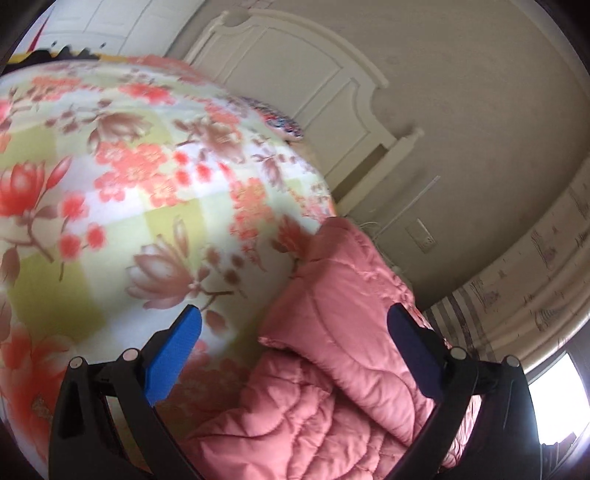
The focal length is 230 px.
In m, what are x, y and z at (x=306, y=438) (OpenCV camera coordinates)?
(0.007, 0.117, 0.099)

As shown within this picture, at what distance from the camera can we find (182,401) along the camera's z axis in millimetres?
98

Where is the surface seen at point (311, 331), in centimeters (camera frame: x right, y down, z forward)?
(1.1, 5.6, 13.7)

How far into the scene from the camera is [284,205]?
0.32 m

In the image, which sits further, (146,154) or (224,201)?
(224,201)

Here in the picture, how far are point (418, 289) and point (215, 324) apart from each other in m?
1.22

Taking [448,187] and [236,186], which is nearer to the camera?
[236,186]

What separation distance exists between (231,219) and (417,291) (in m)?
1.20

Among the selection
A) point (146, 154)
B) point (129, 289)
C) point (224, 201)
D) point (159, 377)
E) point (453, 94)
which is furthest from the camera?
point (453, 94)

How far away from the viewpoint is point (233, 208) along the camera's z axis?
0.22 meters

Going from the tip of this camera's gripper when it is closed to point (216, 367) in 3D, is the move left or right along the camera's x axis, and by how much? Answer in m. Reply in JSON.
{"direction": "left", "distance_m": 0.051}

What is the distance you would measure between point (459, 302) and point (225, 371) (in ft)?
3.30

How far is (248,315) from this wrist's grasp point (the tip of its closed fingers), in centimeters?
6.4

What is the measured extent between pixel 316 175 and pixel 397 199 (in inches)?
29.23

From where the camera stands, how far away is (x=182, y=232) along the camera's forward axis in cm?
16.4

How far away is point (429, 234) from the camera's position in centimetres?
100.0

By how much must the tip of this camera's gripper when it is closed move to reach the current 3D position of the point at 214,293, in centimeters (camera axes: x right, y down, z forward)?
(-6.2, 0.4, 3.5)

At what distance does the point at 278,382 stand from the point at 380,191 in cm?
106.0

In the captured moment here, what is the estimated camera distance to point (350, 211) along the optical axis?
3.623 ft

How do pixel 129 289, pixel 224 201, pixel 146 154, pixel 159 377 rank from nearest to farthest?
pixel 159 377, pixel 129 289, pixel 146 154, pixel 224 201

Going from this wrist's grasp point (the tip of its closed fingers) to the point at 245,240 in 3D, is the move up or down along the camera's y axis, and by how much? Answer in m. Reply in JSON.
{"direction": "up", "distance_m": 0.038}

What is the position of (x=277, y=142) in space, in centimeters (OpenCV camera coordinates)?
(-2.8, -16.7, 35.2)

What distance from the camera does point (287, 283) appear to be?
0.761ft

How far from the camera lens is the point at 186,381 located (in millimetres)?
108

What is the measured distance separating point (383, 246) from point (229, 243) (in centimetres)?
103.7

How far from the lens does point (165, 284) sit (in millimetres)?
138

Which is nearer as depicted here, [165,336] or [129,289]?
[165,336]
